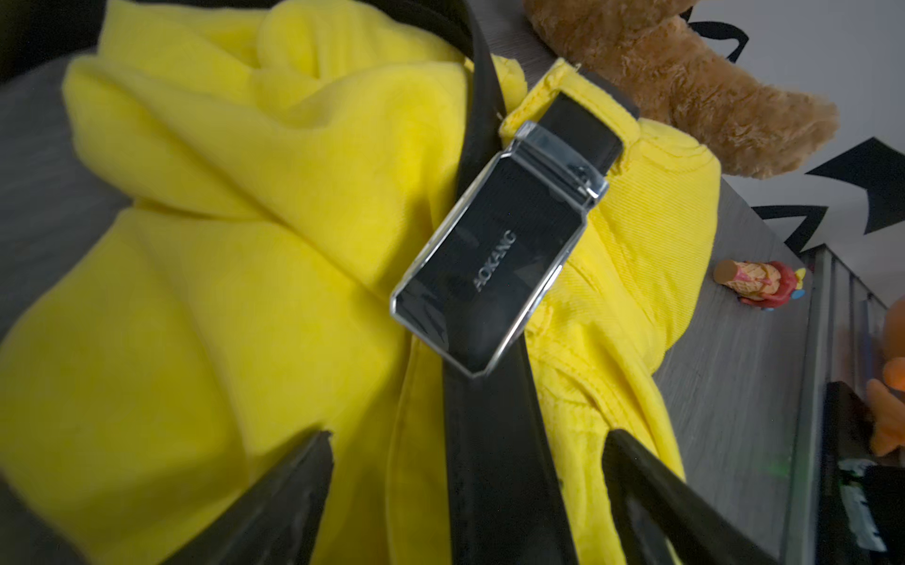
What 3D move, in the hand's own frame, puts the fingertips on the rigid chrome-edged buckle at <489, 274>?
Right by 0.3 inches, then up by 1.8 inches, then forward by 0.8 inches

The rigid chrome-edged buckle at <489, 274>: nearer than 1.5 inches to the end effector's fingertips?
Nope

